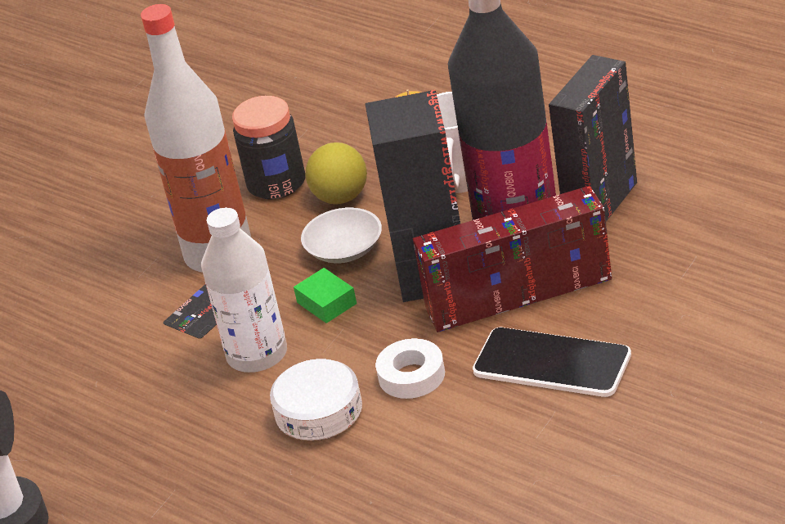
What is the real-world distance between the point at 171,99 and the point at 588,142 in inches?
16.53

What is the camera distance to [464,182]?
7.219 feet

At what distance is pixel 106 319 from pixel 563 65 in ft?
2.041

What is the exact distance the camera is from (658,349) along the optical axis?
1.966 metres

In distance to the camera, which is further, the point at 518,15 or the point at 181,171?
the point at 518,15

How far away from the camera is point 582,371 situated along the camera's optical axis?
6.383ft

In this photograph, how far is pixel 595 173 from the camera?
2.081m

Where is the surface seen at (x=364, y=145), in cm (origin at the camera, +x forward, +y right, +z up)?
(230.5, -3.2, 13.1)

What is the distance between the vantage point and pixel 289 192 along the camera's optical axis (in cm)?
224.4

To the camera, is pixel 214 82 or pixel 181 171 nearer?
pixel 181 171

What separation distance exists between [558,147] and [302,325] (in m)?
0.316

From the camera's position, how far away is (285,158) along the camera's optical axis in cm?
221.8

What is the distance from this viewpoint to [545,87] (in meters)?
2.341

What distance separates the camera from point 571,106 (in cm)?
203.0

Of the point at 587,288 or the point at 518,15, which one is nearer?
the point at 587,288

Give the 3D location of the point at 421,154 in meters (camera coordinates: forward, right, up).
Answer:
(1.969, 0.028, 0.104)

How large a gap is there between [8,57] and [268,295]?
744mm
